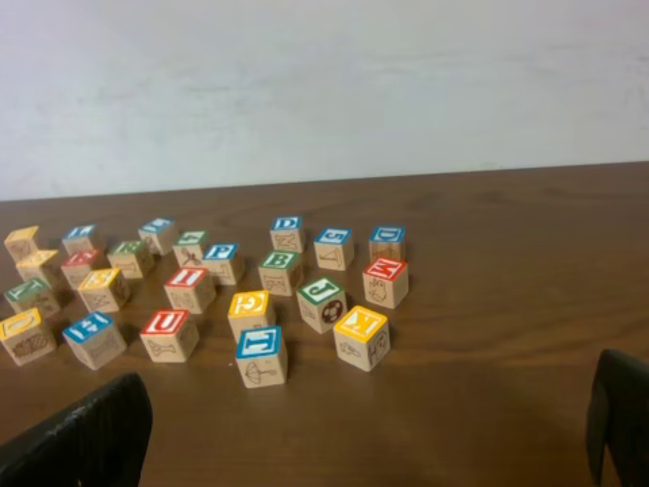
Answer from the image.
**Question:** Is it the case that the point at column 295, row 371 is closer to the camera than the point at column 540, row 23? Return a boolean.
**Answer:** true

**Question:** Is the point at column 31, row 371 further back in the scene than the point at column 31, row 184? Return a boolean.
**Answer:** false

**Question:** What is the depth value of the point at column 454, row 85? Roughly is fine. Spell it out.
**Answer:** fifty-four centimetres

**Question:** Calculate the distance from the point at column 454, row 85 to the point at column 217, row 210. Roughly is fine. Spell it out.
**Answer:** thirty-five centimetres

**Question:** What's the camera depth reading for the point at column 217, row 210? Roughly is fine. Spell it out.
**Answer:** sixty centimetres

